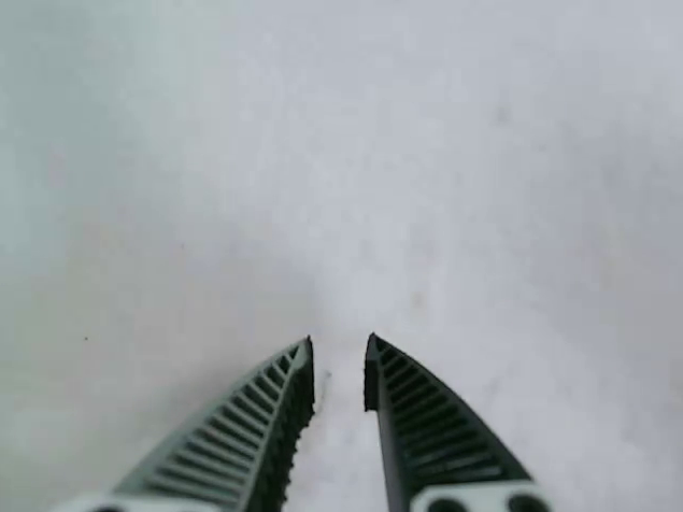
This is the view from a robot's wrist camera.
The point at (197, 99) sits 0.18 metres from the camera.
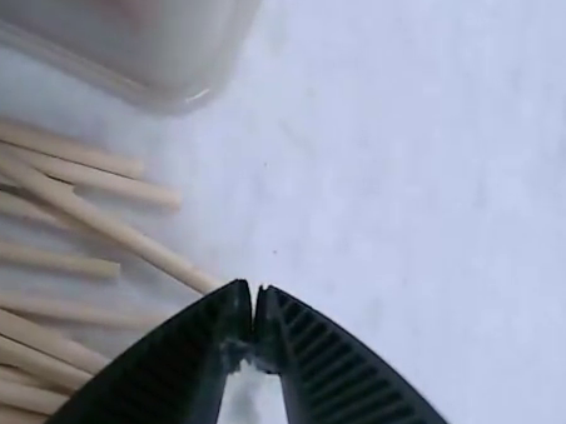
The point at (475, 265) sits 0.19 metres from the camera.
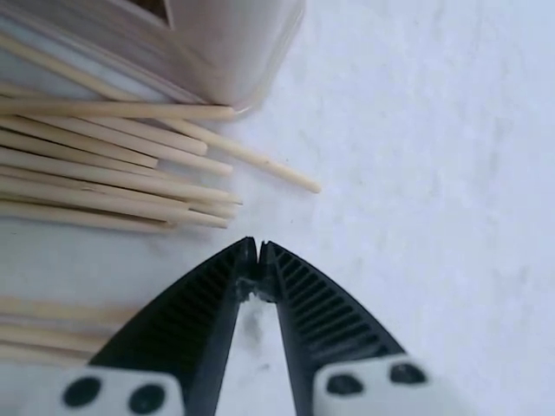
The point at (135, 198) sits 0.16 metres from the camera.
